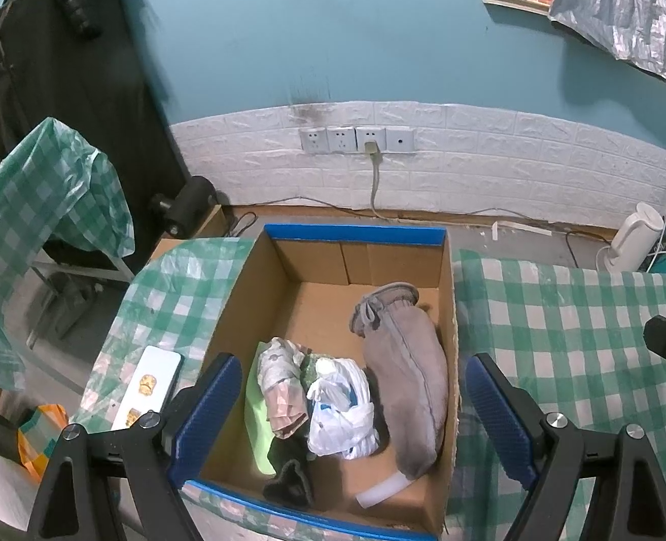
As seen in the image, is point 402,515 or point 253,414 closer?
point 402,515

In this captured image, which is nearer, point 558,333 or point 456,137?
point 558,333

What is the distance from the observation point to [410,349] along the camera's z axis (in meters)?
0.291

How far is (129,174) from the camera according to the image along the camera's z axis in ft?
2.684

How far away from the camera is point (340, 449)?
0.833 ft

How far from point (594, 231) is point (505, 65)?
2.310 ft

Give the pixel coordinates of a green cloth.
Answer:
(258,415)

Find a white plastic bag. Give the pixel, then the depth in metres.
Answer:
(339, 409), 0.258 metres

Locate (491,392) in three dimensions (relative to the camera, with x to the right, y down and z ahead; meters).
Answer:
(0.050, 0.040, 0.086)

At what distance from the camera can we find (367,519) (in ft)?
0.715

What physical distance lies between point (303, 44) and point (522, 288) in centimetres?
76.3

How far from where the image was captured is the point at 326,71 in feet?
2.335

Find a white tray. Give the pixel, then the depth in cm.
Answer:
[149,384], 37.9 cm

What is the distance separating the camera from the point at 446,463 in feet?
0.637

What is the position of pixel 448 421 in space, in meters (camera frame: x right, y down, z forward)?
(0.090, 0.121, 0.215)

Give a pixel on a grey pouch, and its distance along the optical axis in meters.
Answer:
[408,379], 0.265 meters

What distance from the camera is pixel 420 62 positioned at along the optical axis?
2.080 feet

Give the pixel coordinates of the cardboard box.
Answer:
[448, 333]

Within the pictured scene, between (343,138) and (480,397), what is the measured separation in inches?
35.04

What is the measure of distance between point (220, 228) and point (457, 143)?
0.869 meters

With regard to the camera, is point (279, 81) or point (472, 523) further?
point (279, 81)

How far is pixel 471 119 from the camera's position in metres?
0.717
